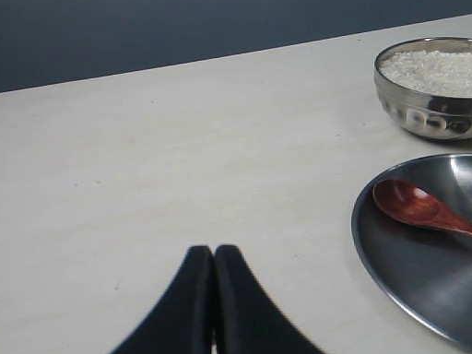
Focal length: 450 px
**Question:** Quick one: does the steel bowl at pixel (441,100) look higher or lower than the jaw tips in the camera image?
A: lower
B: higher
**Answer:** B

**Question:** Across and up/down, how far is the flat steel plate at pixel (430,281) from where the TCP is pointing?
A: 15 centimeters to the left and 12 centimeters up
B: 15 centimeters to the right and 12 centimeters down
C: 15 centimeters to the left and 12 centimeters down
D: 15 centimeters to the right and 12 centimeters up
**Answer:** B

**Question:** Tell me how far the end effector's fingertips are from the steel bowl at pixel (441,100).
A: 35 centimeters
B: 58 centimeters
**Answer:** A

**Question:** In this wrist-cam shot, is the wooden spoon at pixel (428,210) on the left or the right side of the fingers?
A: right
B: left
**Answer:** A

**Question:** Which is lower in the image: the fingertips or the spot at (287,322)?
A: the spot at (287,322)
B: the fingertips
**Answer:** A

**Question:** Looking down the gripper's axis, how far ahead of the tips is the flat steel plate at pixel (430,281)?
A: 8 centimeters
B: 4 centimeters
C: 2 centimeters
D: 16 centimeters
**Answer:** D

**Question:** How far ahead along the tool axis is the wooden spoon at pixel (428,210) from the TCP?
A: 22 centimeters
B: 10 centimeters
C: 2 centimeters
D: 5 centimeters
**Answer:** A

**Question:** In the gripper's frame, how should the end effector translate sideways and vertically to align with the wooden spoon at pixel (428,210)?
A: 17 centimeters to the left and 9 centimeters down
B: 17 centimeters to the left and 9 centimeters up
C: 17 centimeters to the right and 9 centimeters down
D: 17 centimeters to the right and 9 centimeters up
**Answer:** C

